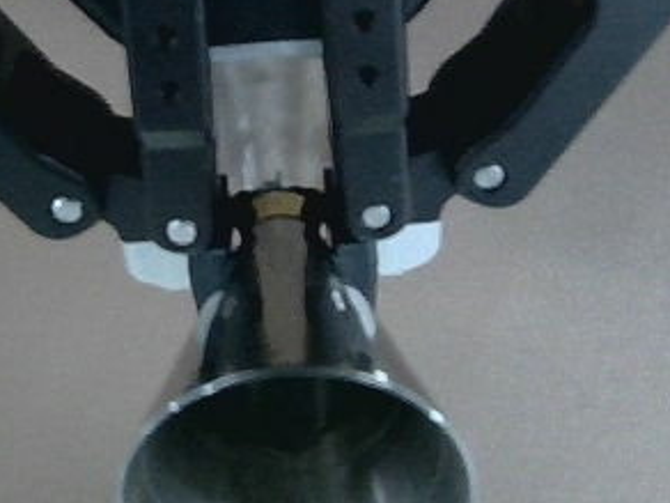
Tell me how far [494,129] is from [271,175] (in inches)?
1.77

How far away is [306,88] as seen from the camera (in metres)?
0.174

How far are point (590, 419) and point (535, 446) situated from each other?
2.2 cm

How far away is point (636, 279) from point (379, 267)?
21.8 centimetres

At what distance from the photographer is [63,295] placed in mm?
349

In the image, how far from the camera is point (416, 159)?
167mm

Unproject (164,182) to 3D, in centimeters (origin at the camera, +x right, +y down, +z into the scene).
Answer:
(-2.6, -1.0, 15.9)

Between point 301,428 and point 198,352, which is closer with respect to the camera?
point 198,352

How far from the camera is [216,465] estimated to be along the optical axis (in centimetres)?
16.3

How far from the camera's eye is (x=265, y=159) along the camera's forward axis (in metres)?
0.186

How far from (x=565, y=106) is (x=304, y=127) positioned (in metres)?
0.045

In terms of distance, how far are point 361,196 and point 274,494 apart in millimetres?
47

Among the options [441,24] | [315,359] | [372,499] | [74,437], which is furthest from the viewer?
[74,437]

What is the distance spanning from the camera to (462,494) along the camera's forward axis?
0.143 m

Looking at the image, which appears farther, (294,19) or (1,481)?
(1,481)

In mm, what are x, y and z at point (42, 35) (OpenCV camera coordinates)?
(-92, -68, 323)

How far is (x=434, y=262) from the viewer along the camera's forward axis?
1.197ft

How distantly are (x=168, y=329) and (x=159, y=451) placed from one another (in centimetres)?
21.3

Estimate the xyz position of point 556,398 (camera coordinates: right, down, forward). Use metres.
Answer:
(0.077, 0.051, 0.387)

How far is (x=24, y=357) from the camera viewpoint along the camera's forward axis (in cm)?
35.4

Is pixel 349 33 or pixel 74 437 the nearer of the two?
pixel 349 33

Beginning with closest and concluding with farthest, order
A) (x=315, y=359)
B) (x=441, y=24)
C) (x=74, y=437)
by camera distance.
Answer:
(x=315, y=359)
(x=441, y=24)
(x=74, y=437)

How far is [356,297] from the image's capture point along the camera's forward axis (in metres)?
0.170
